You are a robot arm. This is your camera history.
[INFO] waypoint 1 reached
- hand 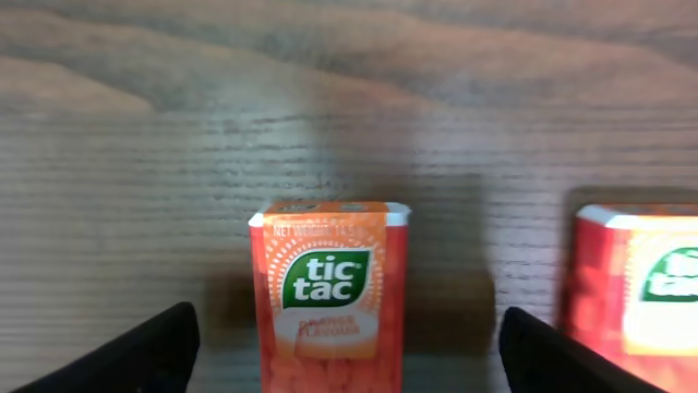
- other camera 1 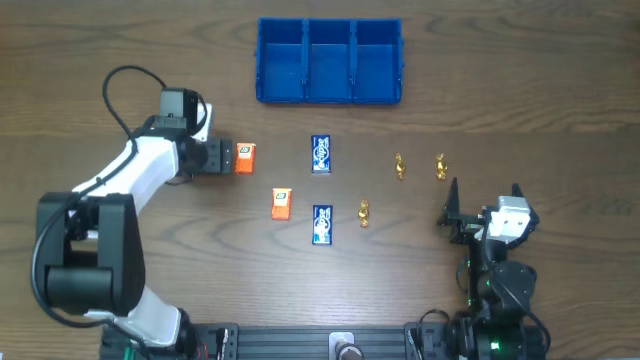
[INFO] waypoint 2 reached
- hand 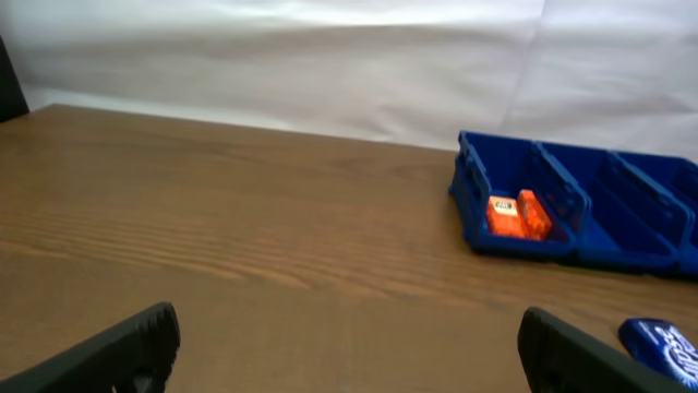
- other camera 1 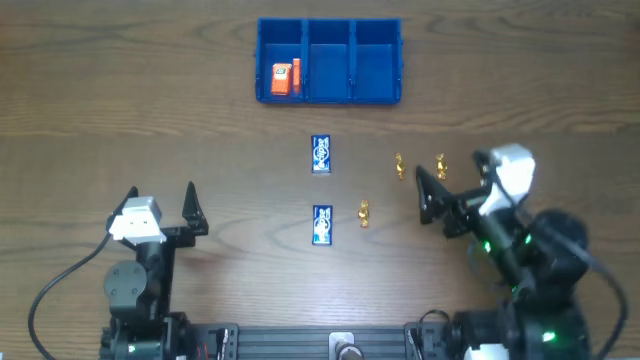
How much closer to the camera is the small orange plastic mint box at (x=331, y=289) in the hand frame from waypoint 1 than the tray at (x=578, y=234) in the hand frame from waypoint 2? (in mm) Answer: 265 mm
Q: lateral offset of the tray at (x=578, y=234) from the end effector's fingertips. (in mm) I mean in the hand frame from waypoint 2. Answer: 221 mm right
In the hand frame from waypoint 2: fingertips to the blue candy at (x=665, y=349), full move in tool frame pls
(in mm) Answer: 239 mm right, 149 mm down and 132 mm forward
